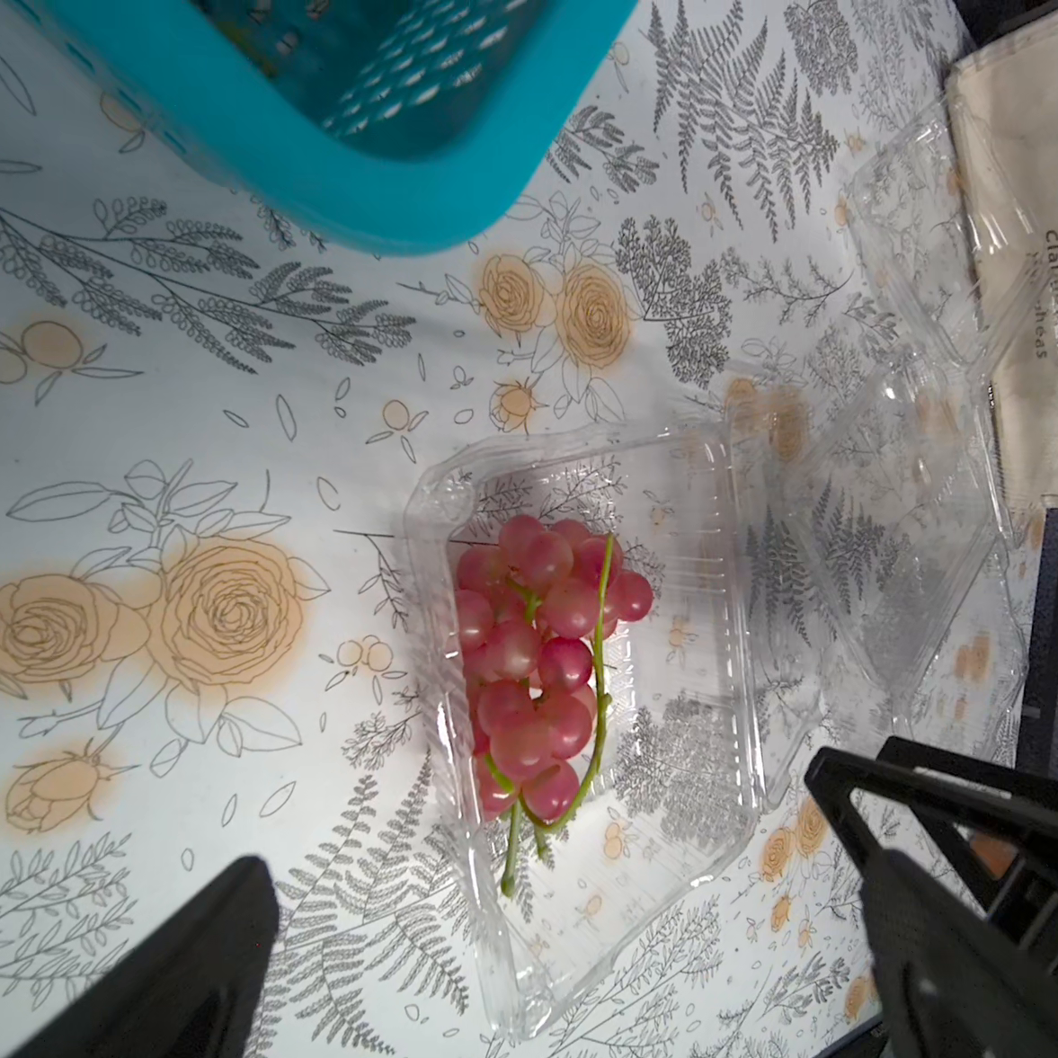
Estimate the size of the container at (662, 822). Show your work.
Actual size: about 23.0 cm
Edges: (560, 434), (613, 959)
Size in the image = sqrt((613 - 560)^2 + (959 - 434)^2) = 528 px
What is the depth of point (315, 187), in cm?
9.0
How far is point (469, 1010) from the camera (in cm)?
23.9
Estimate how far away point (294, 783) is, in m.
0.194
